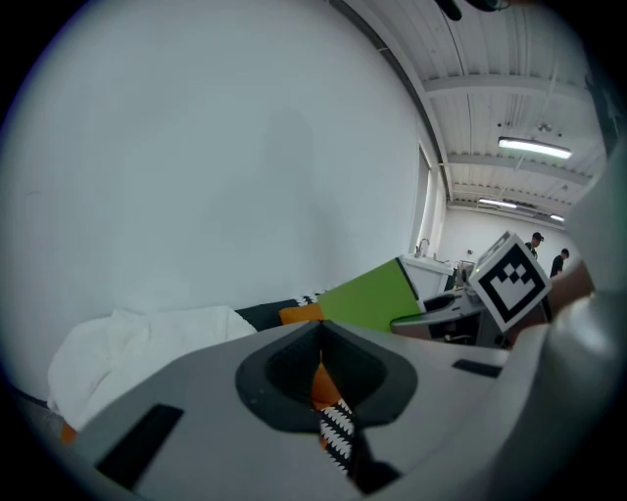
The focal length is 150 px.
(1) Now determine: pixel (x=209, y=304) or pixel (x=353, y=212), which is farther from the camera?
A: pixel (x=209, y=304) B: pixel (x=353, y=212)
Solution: B: pixel (x=353, y=212)
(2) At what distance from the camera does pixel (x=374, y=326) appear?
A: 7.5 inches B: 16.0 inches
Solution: A: 7.5 inches
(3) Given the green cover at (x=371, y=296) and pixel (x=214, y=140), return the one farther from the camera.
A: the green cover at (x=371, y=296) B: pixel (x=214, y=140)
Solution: B: pixel (x=214, y=140)
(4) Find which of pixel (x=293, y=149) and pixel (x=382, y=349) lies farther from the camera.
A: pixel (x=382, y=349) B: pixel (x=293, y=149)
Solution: B: pixel (x=293, y=149)
